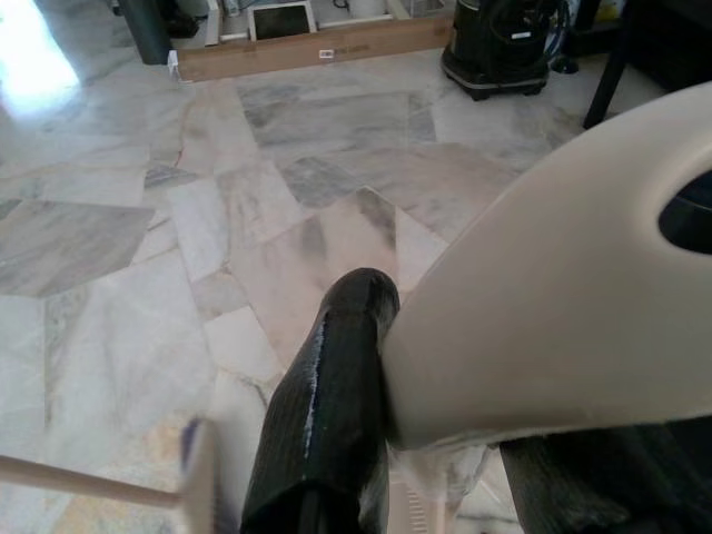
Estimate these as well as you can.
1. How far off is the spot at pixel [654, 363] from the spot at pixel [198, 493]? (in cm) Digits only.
77.2
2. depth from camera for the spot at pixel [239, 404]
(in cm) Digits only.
79.7
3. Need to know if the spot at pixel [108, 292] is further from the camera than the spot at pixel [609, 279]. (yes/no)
Yes.
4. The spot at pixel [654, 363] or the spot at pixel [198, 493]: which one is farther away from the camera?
spot at pixel [198, 493]
